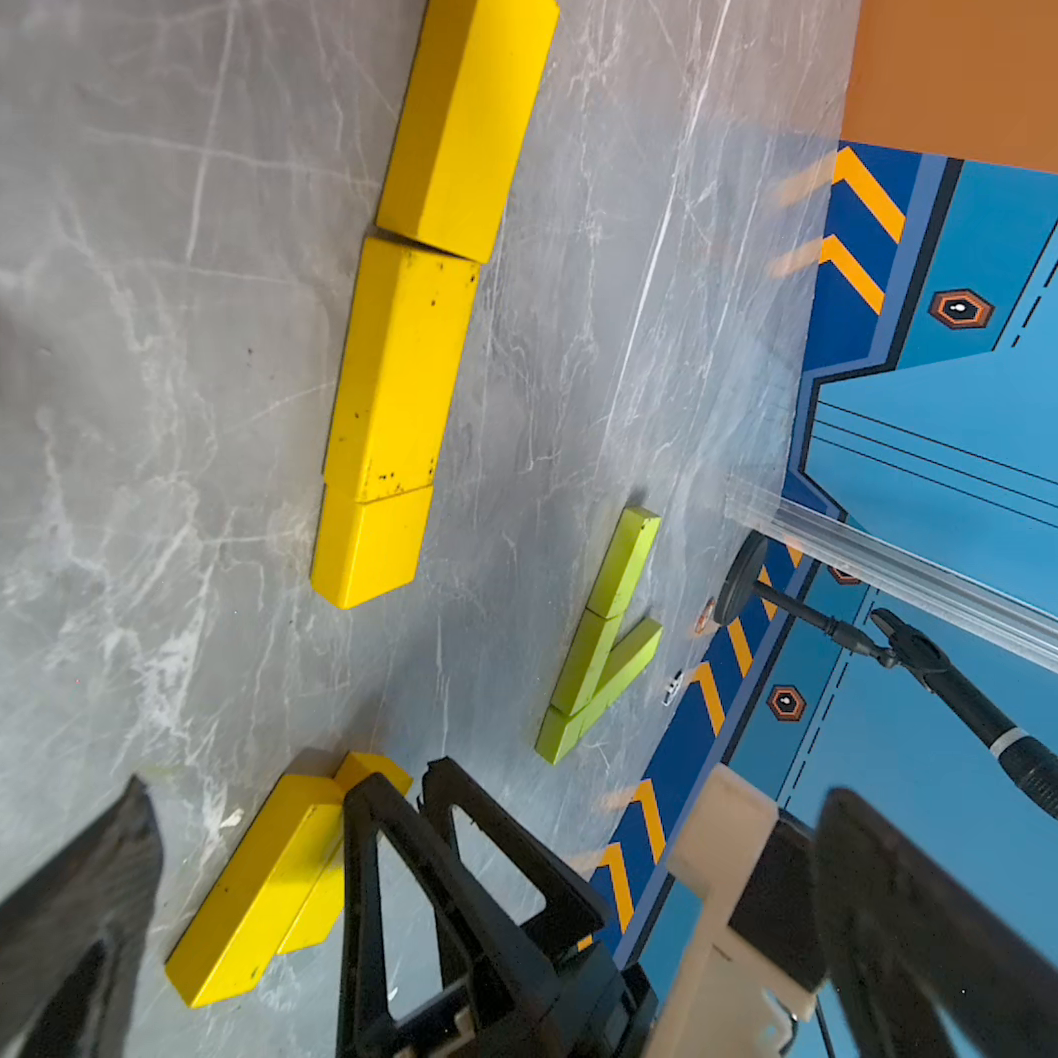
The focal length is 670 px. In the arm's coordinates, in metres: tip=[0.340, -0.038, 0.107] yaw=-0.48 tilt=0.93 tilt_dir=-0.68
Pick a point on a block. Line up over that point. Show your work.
Block: pixel (490, 18)
Going straight down, the gripper lands at: (145, 539)
Offset right in the image: about 0.097 m
Offset up in the image: about 0.082 m
Image right, in the arm's axes = (cos(yaw), sin(yaw)) = (cos(-0.48), sin(-0.48)) = (0.887, -0.462)
Image up, in the arm's axes = (-sin(yaw), cos(yaw)) = (0.462, 0.887)
Move = offset right * image right + offset up * image up = 0.097 * (0.887, -0.462) + 0.082 * (0.462, 0.887) = (0.124, 0.028) m
Goal = tip + move = (0.340, -0.038) + (0.124, 0.028) = (0.464, -0.010) m
Length of the move = sqrt(0.124^2 + 0.028^2) = 0.127 m
Already lined up (within 0.02 m)? 0.127 >= 0.02, so no
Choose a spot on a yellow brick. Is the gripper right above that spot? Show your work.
Yellow brick: pixel (364, 547)
Going straight down, the gripper lands at: (145, 539)
Offset right in the image: about 0.043 m
Offset up in the image: about -0.027 m
Image right, in the arm's axes = (cos(yaw), sin(yaw)) = (cos(-0.48), sin(-0.48)) = (0.887, -0.462)
Image up, in the arm's axes = (-sin(yaw), cos(yaw)) = (0.462, 0.887)
Move = offset right * image right + offset up * image up = 0.043 * (0.887, -0.462) + (-0.027) * (0.462, 0.887) = (0.026, -0.044) m
Goal = tip + move = (0.340, -0.038) + (0.026, -0.044) = (0.366, -0.082) m
Length of the move = sqrt(0.026^2 + (-0.044)^2) = 0.051 m
Lined up (within 0.02 m)? 0.051 >= 0.02, so no
